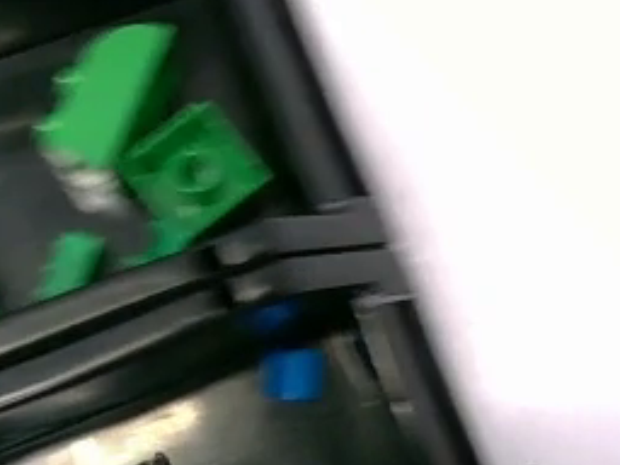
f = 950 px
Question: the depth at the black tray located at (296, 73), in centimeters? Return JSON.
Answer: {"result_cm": 29.6}

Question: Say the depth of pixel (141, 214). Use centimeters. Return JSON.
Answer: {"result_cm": 31.8}

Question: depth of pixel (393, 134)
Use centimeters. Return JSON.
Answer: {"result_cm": 32.9}

